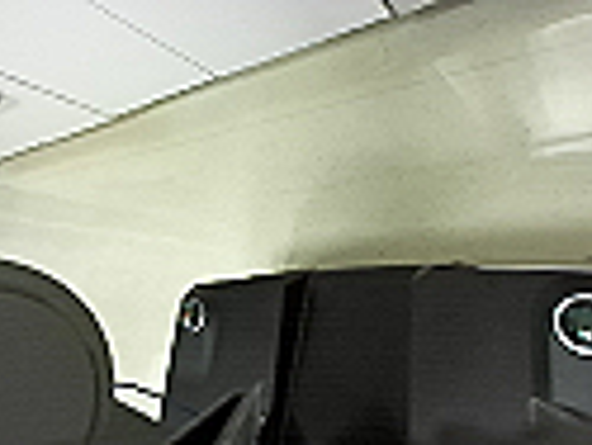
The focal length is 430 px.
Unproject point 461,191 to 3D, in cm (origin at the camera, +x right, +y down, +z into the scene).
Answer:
(29.7, -5.5, 74.5)

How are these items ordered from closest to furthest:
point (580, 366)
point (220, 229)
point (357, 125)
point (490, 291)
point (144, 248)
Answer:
point (580, 366), point (490, 291), point (357, 125), point (220, 229), point (144, 248)

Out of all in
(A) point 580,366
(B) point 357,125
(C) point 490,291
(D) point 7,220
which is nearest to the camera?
(A) point 580,366

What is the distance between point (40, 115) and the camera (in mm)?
1406

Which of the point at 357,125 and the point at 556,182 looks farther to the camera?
the point at 357,125

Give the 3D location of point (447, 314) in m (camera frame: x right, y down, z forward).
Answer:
(0.163, 0.099, 0.448)

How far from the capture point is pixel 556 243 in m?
0.641

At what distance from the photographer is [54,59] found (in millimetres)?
1041

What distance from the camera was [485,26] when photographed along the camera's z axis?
2.494 feet

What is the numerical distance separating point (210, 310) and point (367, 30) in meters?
0.671

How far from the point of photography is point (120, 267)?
1.348 meters

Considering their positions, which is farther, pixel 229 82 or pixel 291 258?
pixel 229 82

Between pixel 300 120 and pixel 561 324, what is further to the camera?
pixel 300 120

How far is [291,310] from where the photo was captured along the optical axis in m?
0.611

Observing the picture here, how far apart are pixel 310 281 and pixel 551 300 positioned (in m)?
0.332

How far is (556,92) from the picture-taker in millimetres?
677

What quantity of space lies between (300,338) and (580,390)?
347mm

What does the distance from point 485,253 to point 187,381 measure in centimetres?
52.5

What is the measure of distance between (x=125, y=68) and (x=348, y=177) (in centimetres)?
60.8

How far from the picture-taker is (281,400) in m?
0.574

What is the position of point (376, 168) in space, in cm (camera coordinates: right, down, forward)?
(16.3, -11.0, 85.1)

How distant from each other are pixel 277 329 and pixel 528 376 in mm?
318

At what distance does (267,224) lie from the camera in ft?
3.280
